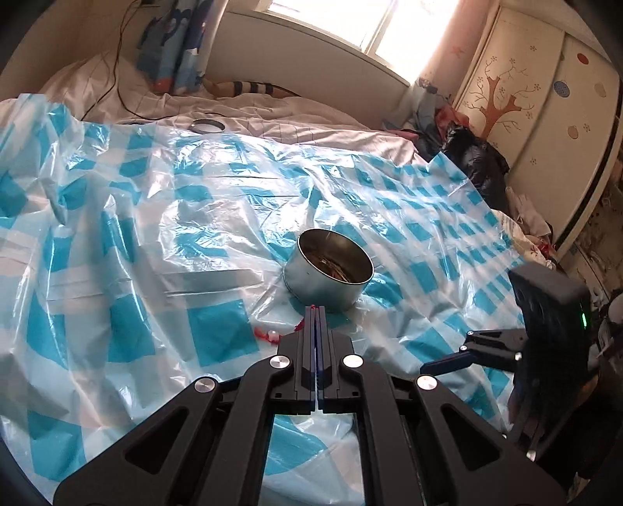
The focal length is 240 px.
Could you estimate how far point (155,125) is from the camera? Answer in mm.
420 mm.

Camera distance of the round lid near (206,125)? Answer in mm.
545 mm.

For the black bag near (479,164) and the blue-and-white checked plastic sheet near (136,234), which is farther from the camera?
The black bag.

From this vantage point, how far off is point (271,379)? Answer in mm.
69 mm.

